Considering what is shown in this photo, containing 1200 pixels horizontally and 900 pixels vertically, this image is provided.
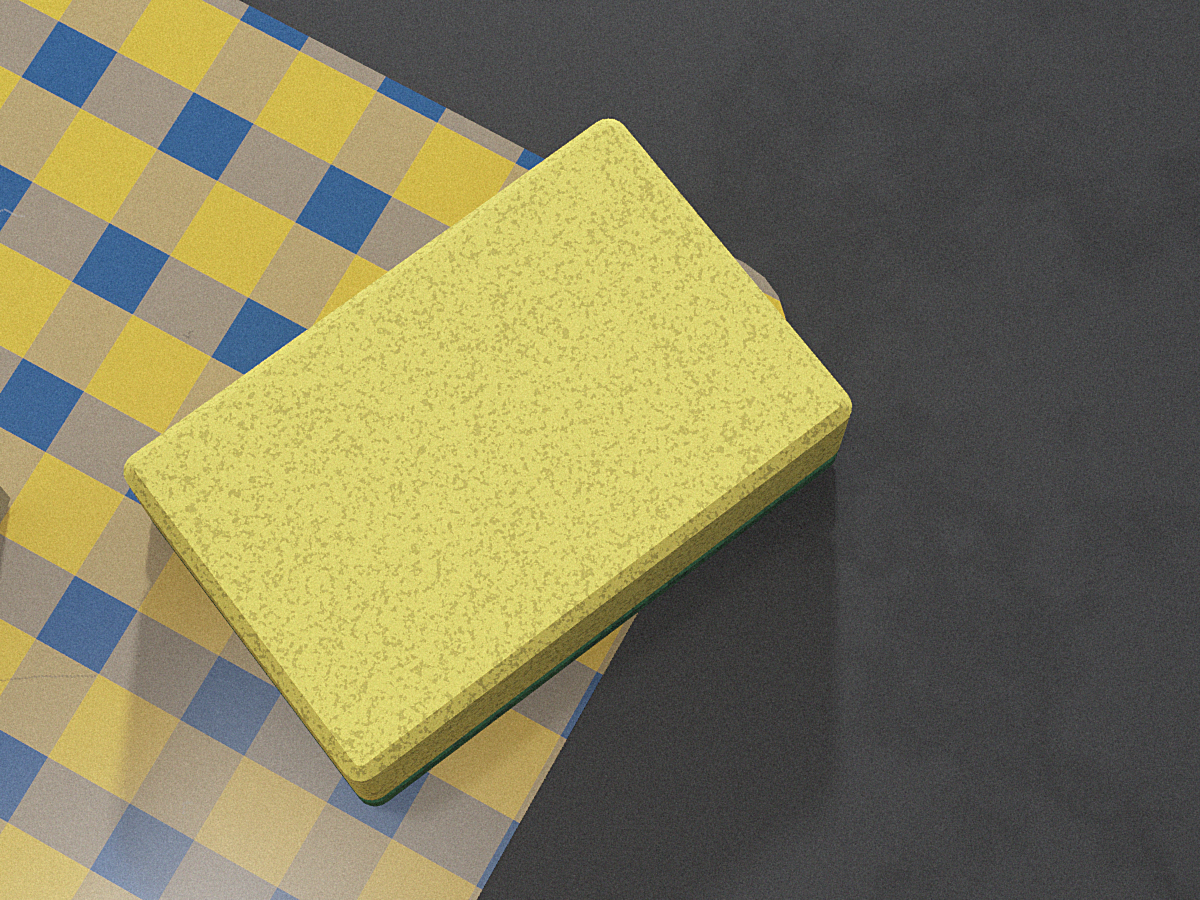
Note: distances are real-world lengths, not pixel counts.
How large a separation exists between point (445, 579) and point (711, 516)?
0.042 meters

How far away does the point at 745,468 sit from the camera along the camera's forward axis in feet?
1.345

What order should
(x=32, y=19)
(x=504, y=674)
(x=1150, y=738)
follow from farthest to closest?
(x=32, y=19) → (x=1150, y=738) → (x=504, y=674)

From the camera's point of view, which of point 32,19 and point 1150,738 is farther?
point 32,19

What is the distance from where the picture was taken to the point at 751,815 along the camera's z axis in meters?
0.426

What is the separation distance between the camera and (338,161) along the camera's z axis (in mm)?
455

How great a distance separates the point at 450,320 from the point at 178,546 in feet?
0.180

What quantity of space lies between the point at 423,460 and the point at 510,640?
0.031 metres

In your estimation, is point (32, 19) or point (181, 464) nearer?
point (181, 464)

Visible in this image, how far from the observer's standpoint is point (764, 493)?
0.420 metres

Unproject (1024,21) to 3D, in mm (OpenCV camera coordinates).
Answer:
(74, -75, 464)

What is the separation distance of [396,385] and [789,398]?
6.1 centimetres

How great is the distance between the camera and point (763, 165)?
0.456 m

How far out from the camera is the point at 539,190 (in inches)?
16.62

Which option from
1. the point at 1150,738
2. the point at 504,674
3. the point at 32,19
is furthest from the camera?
the point at 32,19

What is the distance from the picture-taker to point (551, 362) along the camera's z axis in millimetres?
414

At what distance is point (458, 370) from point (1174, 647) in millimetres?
125

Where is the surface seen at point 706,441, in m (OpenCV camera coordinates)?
(0.016, -0.001, 0.411)

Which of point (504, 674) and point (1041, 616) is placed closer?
point (504, 674)

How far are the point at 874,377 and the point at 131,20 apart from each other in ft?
0.469

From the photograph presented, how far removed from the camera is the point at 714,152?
45.7 cm

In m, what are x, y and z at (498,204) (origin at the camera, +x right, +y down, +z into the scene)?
(-0.016, -0.039, 0.421)

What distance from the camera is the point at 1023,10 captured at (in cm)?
46.4
